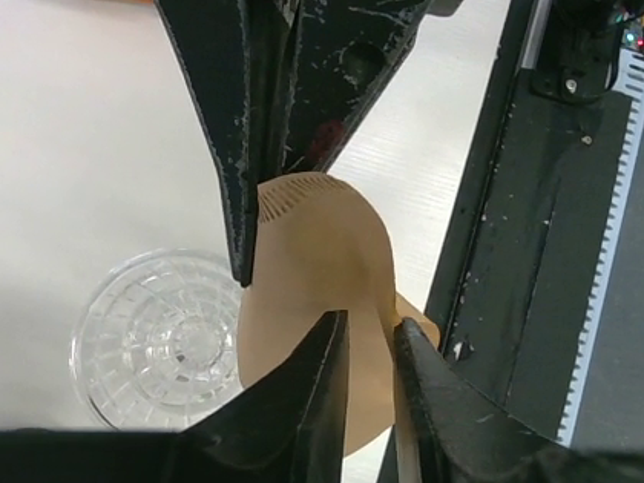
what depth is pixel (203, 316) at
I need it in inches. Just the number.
14.5
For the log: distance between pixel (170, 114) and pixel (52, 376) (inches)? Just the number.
9.6
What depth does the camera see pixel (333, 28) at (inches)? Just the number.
3.7
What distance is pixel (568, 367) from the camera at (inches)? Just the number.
20.5
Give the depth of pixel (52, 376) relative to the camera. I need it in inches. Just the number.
20.0
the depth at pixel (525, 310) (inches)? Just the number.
20.7
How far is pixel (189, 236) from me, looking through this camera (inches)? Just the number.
20.8
